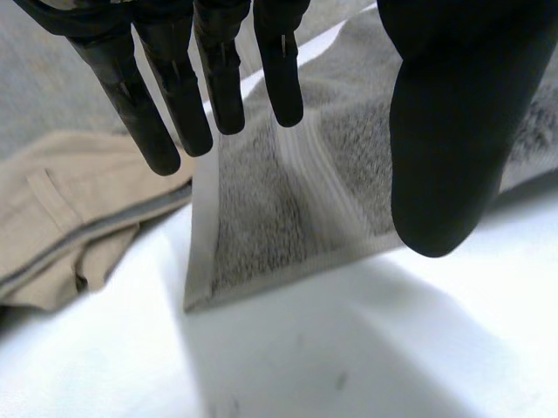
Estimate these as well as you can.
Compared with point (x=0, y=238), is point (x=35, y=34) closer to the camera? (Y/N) N
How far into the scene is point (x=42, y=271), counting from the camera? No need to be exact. Approximately 223 mm
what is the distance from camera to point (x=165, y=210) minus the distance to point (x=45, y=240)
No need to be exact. Approximately 45 mm
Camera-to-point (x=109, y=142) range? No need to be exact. Approximately 278 mm
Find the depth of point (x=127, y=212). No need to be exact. Approximately 253 mm
